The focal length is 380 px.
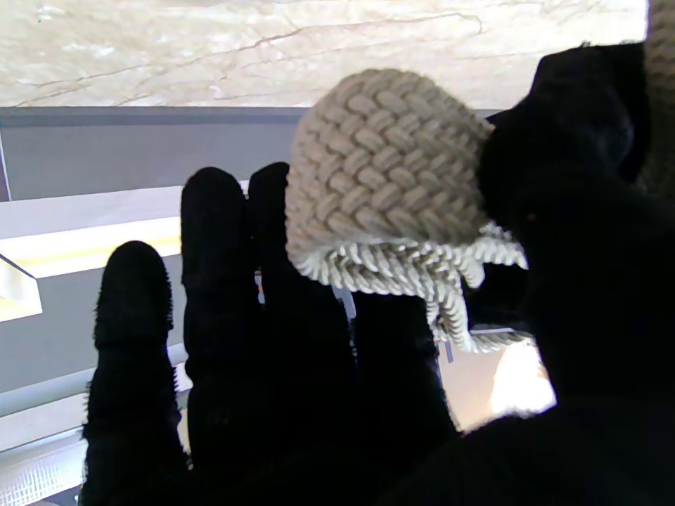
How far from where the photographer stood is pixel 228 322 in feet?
0.32

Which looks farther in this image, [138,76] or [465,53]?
[465,53]

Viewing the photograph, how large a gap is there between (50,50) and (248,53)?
0.14 metres

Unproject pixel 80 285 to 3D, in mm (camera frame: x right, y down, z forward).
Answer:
(-231, 29, 329)

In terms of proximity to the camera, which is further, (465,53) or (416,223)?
(465,53)

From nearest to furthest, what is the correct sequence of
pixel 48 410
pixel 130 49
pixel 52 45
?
pixel 52 45, pixel 130 49, pixel 48 410

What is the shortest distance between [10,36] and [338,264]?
0.27 m

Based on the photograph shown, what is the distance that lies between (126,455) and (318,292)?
0.06 metres

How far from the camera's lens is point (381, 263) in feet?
0.29

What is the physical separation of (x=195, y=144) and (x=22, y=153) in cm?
15.4

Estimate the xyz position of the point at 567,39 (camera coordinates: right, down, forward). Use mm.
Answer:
(231, -215, 400)

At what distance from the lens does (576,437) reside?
0.146 feet

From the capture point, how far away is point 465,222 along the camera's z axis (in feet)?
0.26

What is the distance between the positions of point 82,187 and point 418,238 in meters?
0.37

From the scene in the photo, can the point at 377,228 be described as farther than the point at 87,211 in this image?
No

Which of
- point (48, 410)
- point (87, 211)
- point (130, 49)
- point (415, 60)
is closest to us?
point (130, 49)

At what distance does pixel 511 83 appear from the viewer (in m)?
0.54

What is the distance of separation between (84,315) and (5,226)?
9.9 cm

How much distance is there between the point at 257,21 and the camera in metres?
0.26

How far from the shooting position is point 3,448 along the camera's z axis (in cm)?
28.5

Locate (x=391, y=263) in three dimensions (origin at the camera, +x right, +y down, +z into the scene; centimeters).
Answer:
(1.2, 0.3, 9.0)

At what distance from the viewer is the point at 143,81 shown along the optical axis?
0.32 meters

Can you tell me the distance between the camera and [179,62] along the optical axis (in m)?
0.30
